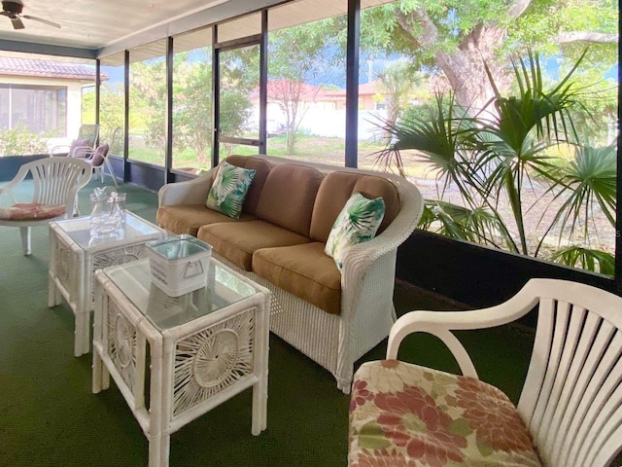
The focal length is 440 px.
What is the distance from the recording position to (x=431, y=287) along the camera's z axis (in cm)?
288

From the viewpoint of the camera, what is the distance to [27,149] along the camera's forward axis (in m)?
8.51

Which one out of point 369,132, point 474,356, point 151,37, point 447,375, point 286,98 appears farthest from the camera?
point 151,37

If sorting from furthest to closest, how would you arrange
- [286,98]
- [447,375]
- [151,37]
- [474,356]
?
[151,37]
[286,98]
[474,356]
[447,375]

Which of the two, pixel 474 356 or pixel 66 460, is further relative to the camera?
pixel 474 356

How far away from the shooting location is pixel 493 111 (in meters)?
2.40

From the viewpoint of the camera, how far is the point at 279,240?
8.11 feet

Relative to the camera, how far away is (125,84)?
24.0ft

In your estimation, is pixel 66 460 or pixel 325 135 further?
pixel 325 135

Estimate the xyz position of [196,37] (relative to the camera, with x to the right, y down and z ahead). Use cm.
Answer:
(-144, -247, 553)

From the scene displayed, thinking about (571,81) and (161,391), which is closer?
(161,391)

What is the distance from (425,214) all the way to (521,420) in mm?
1771

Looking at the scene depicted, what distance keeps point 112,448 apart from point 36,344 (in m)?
0.94

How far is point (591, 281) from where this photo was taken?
2133 mm

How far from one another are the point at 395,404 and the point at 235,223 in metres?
1.93

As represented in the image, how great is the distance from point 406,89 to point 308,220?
124 centimetres

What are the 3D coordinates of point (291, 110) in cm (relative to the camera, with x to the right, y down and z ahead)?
(-19, -118, 421)

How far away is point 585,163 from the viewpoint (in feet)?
7.16

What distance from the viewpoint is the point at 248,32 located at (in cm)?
477

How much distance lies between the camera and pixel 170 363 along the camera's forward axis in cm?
132

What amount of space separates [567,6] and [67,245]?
9.39 ft

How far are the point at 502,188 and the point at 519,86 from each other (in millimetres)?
565

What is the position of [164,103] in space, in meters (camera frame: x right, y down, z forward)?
(-2.10, -1.86, 6.29)
